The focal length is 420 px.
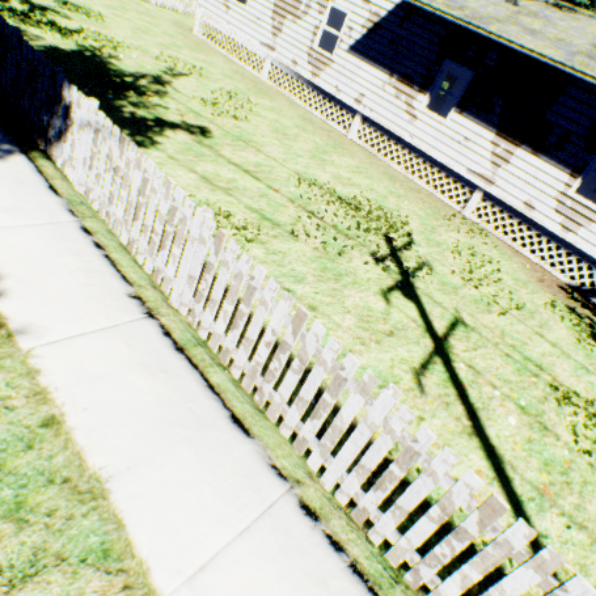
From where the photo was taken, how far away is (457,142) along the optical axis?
11870mm

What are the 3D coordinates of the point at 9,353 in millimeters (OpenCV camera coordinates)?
(-2341, 425, 3696)

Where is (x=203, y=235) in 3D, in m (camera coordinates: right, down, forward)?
(-0.92, -0.65, 4.22)

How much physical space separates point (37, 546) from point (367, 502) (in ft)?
7.43

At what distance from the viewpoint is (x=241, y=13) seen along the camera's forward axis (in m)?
16.3

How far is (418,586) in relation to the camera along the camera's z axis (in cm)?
340

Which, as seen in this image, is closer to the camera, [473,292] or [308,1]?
[473,292]

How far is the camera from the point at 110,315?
4.38 meters

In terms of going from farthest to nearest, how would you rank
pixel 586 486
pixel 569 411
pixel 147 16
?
pixel 147 16
pixel 569 411
pixel 586 486

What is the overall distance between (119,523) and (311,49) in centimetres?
1567

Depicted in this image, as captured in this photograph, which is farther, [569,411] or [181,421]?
[569,411]

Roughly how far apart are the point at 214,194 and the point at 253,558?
567cm

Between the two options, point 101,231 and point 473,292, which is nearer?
point 101,231

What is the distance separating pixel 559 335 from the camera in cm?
825

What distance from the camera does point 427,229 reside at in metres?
10.2

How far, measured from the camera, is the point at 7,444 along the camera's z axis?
125 inches

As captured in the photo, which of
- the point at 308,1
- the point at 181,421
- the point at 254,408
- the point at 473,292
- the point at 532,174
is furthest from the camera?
the point at 308,1

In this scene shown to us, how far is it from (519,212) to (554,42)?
4.43 meters

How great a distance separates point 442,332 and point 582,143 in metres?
7.38

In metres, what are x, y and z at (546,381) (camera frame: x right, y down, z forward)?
(4.07, 1.34, 6.69)

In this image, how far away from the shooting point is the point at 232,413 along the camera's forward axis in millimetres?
4025

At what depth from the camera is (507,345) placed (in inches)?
281

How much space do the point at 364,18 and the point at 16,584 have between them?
50.3 ft
